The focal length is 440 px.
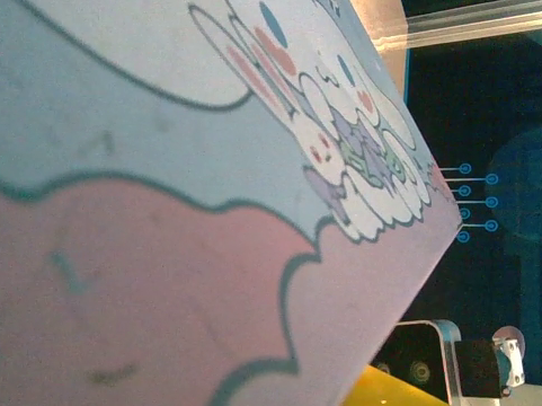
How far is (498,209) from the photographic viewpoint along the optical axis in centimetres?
64.7

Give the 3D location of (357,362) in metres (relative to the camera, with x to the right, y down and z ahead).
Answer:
(0.013, 0.025, 0.066)

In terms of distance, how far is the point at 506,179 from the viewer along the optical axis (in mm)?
655

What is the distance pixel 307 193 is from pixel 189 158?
0.97 inches

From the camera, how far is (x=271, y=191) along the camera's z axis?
0.07 meters

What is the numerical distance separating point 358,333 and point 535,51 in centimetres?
78.7

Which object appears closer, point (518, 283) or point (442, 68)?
point (518, 283)

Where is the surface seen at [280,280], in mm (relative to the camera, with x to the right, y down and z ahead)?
(1, 11, 60)

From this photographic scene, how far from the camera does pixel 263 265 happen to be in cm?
5.9

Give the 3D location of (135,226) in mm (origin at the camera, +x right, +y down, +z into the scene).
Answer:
(-14, 2, 47)

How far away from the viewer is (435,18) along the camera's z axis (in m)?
0.75

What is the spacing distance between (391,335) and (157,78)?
0.559ft

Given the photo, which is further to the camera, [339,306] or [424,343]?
[424,343]

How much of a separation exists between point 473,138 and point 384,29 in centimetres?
24.4

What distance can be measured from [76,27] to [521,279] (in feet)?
2.25

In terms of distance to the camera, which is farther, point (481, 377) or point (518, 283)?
point (518, 283)

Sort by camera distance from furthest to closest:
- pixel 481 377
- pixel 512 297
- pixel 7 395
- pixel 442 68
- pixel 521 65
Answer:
pixel 442 68, pixel 521 65, pixel 512 297, pixel 481 377, pixel 7 395

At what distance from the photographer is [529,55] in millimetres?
693

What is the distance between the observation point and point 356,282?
7.5cm

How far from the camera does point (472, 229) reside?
65.6cm

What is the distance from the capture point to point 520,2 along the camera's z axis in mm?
694

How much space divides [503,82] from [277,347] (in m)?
0.78

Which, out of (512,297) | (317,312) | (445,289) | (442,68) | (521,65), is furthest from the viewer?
(442,68)
